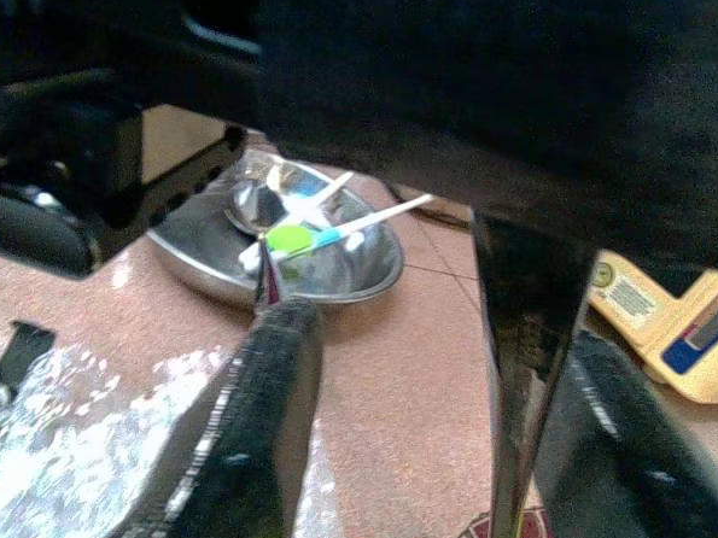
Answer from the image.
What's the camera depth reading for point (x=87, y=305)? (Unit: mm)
192 millimetres
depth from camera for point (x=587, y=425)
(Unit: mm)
66 millimetres
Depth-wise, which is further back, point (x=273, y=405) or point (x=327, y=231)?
Point (x=327, y=231)
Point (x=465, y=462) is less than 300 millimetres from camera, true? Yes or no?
Yes
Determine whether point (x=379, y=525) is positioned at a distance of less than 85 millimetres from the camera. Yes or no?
No
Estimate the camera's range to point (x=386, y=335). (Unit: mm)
262 millimetres
